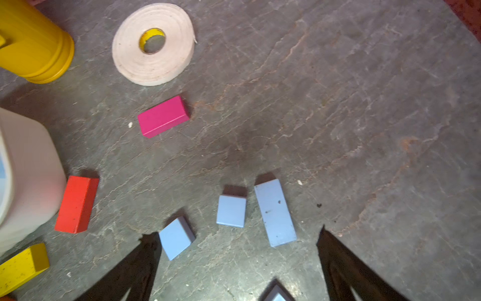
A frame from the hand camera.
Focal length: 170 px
Select the object farther from the gripper's fingertips: the tilted blue block at (177, 238) or the long blue block at (275, 212).
1. the tilted blue block
2. the long blue block
-> 1
With respect to the small blue block at (230, 211), what is the relative position of the tilted blue block at (177, 238) along the camera's left/right, up/down and forward/back axes?
1. 0.058 m left, 0.027 m up and 0.000 m back
2. 0.058 m right, 0.027 m up and 0.000 m back
3. 0.058 m left, 0.027 m down and 0.000 m back
4. 0.058 m right, 0.027 m down and 0.000 m back
-> 3
